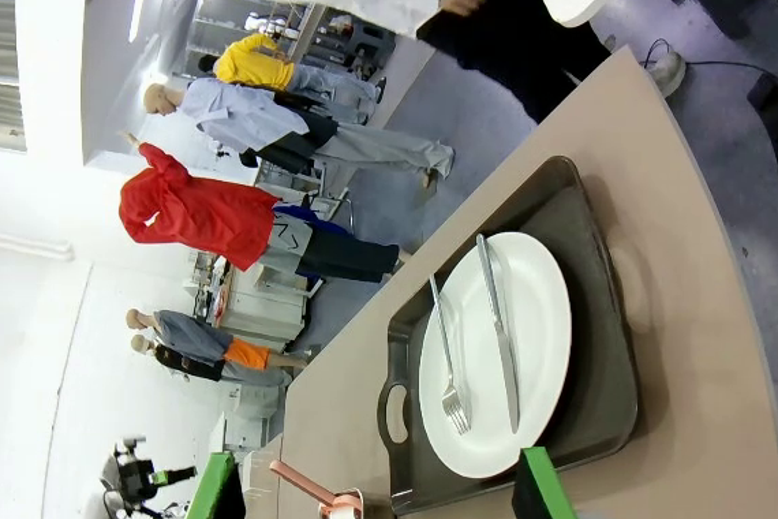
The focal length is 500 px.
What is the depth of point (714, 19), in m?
1.015
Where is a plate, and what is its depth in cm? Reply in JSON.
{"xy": [530, 283], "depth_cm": 47.1}
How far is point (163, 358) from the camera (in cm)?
445.6
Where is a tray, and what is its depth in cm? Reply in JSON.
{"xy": [591, 426], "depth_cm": 38.0}
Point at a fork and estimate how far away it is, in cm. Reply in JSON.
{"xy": [451, 404], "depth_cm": 54.6}
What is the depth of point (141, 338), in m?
4.286
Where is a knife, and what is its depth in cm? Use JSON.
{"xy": [509, 370], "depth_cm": 47.2}
